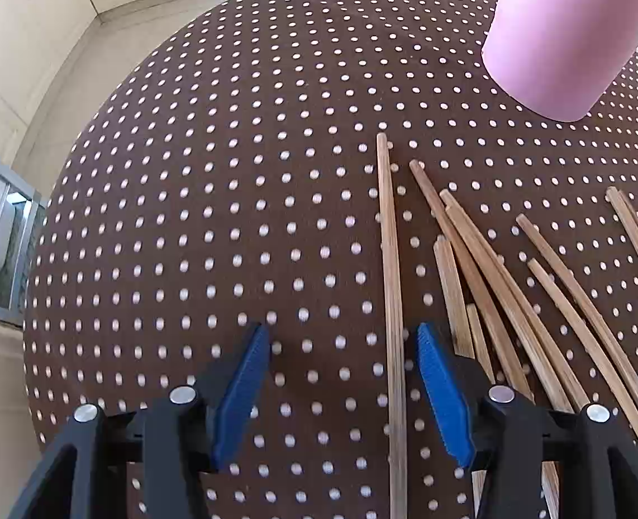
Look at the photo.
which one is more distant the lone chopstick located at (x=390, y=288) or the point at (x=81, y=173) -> The point at (x=81, y=173)
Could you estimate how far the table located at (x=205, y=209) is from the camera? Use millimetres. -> 152 millimetres
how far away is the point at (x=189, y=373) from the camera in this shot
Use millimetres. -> 130 millimetres
